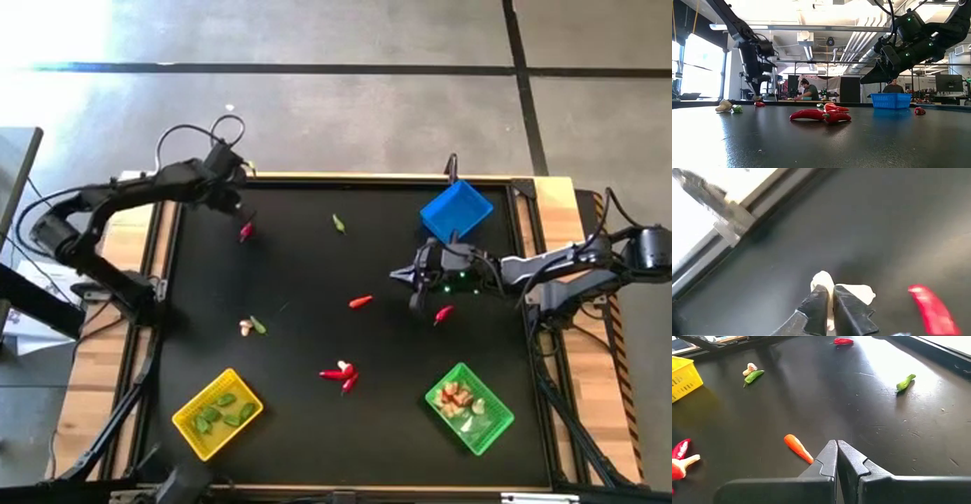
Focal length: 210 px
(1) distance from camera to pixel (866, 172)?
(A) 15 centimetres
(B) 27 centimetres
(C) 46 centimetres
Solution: (A)
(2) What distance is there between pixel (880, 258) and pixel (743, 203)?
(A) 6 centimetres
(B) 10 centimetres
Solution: (B)
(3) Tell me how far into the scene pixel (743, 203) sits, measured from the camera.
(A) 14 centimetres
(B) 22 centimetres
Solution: (A)
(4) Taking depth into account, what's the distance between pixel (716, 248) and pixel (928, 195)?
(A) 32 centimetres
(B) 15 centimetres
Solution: (B)
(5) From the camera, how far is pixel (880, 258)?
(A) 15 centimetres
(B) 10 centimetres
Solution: (A)
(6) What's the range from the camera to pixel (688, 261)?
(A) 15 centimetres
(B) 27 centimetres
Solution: (A)
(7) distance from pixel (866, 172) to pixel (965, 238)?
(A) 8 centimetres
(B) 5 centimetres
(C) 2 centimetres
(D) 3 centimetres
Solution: (A)
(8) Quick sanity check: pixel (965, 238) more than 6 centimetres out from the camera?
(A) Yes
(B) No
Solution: (A)
